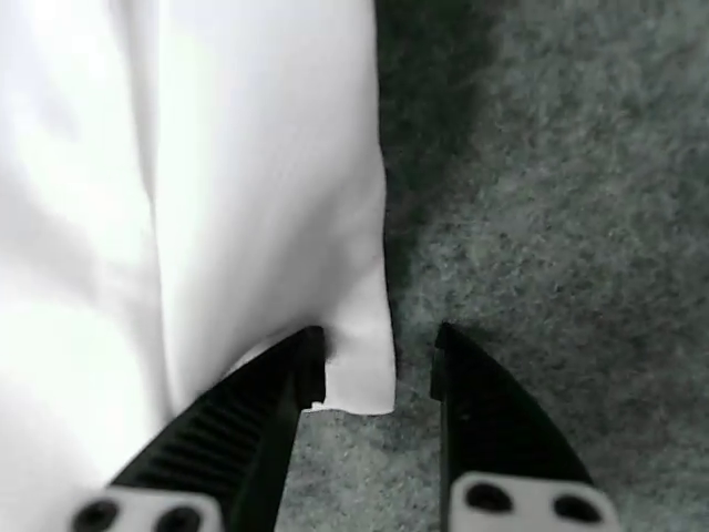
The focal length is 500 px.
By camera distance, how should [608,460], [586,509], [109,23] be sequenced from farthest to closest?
[608,460], [109,23], [586,509]

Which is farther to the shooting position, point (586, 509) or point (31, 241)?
point (31, 241)

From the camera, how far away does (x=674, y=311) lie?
123 millimetres

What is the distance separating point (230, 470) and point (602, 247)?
0.095m

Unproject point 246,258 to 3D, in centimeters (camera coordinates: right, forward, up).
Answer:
(-2.2, 11.6, 0.0)

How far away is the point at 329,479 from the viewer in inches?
5.39

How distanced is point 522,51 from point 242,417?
94mm

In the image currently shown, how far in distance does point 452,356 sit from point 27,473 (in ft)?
0.407

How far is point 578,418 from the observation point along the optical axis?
0.131 meters

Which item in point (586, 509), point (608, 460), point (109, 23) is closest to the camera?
point (586, 509)

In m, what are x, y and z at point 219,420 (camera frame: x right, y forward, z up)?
(-0.023, 0.094, -0.030)

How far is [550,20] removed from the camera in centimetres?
10.6

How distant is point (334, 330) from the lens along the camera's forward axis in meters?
0.127

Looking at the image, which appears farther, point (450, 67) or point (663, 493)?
point (663, 493)

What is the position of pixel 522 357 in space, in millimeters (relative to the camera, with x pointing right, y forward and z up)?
(45, 127, -24)

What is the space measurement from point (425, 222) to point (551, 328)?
0.041 meters

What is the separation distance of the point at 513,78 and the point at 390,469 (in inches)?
4.00

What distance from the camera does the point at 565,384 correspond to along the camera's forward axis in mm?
129

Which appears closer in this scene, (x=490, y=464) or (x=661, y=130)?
(x=490, y=464)

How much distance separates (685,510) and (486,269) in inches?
3.62

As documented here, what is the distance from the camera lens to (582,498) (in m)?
0.074

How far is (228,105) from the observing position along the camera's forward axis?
0.350 ft

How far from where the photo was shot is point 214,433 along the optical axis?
0.091 meters
